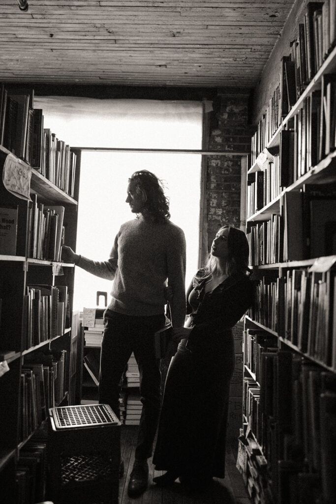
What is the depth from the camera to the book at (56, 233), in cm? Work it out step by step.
Edge pixels: (55, 206), (55, 261)
Actual size across the line of sight ≈ 33.4 cm
Size in pixels = 261 - 206 = 55 px
Focal length ≈ 410 px
Depth = focal length * actual size / size in pixels = 410 * 33.4 / 55 = 249.0 cm
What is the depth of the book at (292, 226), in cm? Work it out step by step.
Edge pixels: (291, 191), (293, 261)
Actual size across the line of sight ≈ 25.8 cm
Size in pixels = sqrt((293 - 291)^2 + (261 - 191)^2) = 70 px
Depth = focal length * actual size / size in pixels = 410 * 25.8 / 70 = 151.1 cm
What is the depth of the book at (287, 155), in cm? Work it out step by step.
Edge pixels: (287, 130), (286, 187)
Actual size across the line of sight ≈ 23.9 cm
Size in pixels = sqrt((287 - 286)^2 + (187 - 130)^2) = 57 px
Depth = focal length * actual size / size in pixels = 410 * 23.9 / 57 = 171.9 cm
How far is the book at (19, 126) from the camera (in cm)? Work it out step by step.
Edge pixels: (20, 94), (20, 158)
Actual size across the line of sight ≈ 28.3 cm
Size in pixels = 158 - 94 = 64 px
Depth = focal length * actual size / size in pixels = 410 * 28.3 / 64 = 181.3 cm
